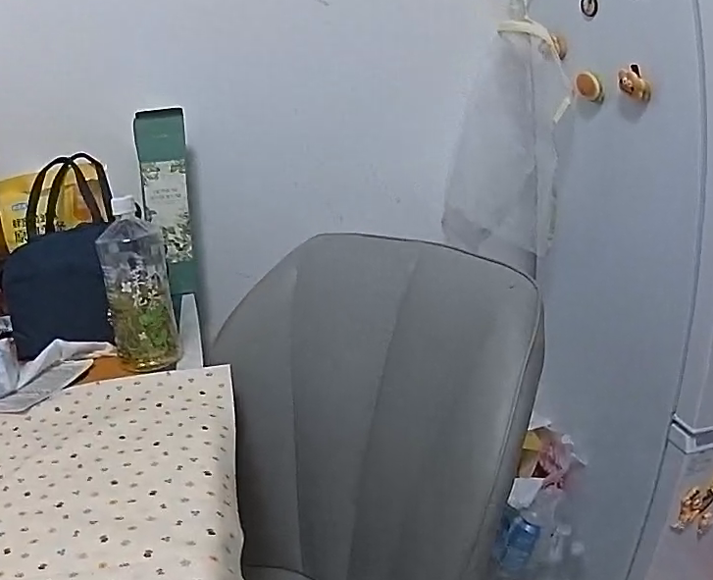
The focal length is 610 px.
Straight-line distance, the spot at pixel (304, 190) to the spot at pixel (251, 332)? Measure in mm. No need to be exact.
476
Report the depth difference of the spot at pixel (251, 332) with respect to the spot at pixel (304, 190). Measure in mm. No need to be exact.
-402
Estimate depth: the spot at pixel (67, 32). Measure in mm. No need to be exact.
989
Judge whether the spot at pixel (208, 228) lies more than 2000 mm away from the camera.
No.
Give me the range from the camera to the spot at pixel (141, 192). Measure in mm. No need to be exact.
1063
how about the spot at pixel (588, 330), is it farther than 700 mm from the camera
Yes.
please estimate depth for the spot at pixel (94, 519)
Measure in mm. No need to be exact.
447
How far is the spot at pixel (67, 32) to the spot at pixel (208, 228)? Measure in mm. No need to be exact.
488
